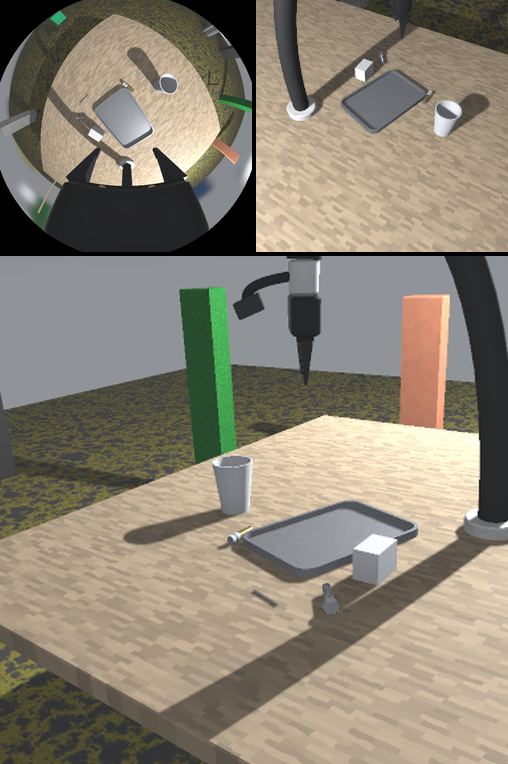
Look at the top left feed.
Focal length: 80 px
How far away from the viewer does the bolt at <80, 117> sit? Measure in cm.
Somewhere near 34.0 centimetres.
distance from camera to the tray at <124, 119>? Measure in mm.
I'd estimate 355 millimetres.
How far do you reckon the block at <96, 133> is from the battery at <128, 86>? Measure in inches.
My estimate is 9.0 inches.
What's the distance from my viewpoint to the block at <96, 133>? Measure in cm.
Around 33.1 centimetres.
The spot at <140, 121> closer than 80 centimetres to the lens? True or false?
true
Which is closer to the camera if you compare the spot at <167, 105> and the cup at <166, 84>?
Should be the cup at <166, 84>.
